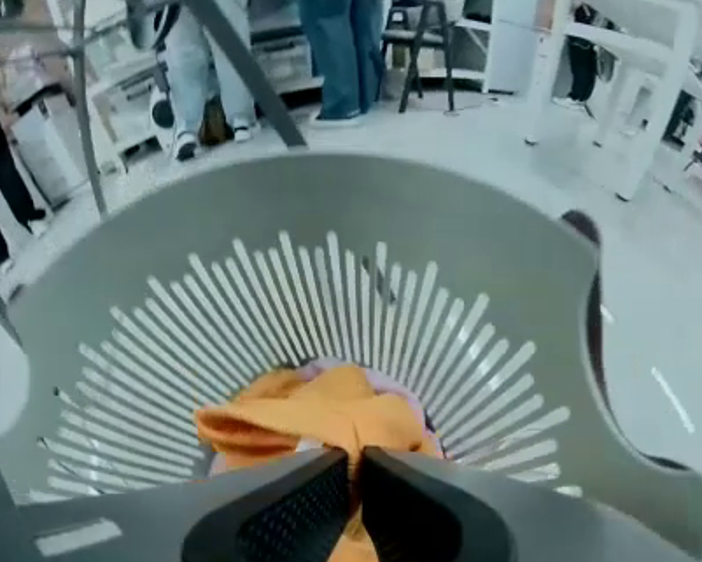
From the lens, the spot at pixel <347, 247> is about 206 millimeters away.
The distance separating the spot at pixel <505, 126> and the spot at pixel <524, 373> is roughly 1599 millimeters.
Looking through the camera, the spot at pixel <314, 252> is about 219 millimeters away.
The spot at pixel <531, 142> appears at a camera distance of 1047 millimeters.
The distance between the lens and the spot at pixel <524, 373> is 129 millimeters.
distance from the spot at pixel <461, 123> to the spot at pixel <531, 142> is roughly 375 millimeters
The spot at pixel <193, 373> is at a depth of 253 millimeters.
